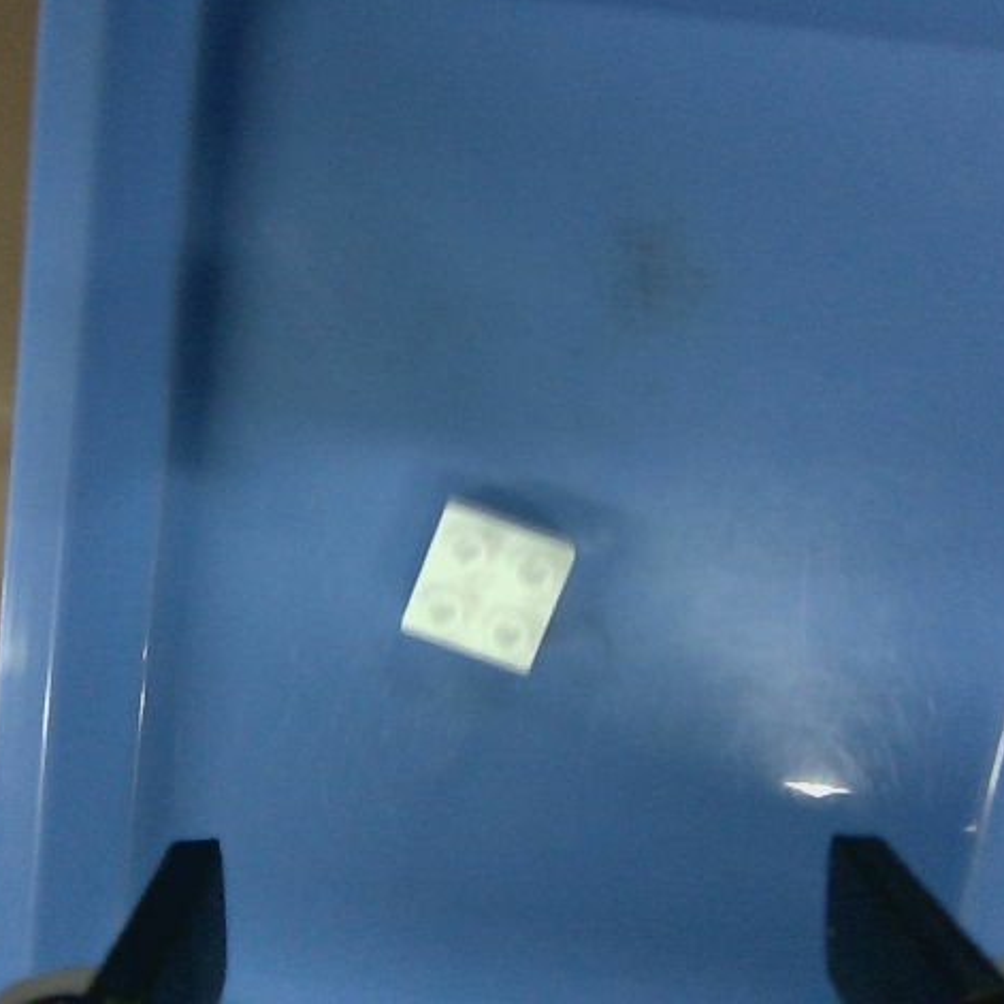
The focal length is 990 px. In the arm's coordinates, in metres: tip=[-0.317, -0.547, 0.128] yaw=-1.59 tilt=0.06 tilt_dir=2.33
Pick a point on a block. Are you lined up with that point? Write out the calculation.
Block: pixel (491, 585)
Where the gripper would land: (516, 647)
Error right in the image ≈ -0.007 m
Error up in the image ≈ 0.018 m
Image right, in the arm's axes = (cos(yaw), sin(yaw)) = (cos(-1.59), sin(-1.59)) = (-0.019, -1.000)
Image up, in the arm's axes = (-sin(yaw), cos(yaw)) = (1.000, -0.019)
Move = error right × image right + error up × image up = -0.007 × (-0.019, -1.000) + 0.018 × (1.000, -0.019) = (0.018, 0.007) m
Goal = tip + move = (-0.317, -0.547) + (0.018, 0.007) = (-0.299, -0.540) m
Length of the move = √(0.018² + 0.007²) = 0.019 m
Lined up (within 0.02 m)? 0.019 < 0.02, so yes
